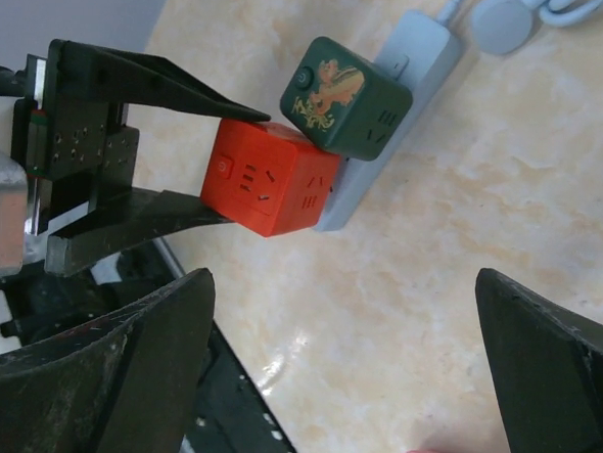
the dark green cube grasp width = 2.9 inches
the dark green cube @ (343,103)–the red cube socket @ (269,178) distance = 2.4 inches
the red cube socket observed depth = 10.3 inches
